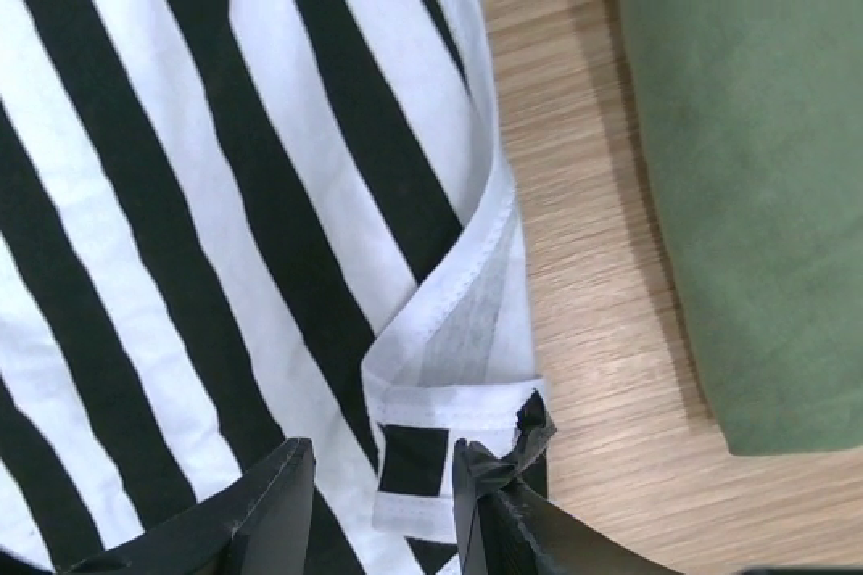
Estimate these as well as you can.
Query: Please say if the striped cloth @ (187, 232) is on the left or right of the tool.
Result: left
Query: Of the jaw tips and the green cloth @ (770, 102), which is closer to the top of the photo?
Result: the green cloth @ (770, 102)
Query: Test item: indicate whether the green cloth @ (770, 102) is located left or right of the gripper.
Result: right
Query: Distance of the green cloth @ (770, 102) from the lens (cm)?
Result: 15 cm
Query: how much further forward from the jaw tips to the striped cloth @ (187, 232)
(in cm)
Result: 8 cm
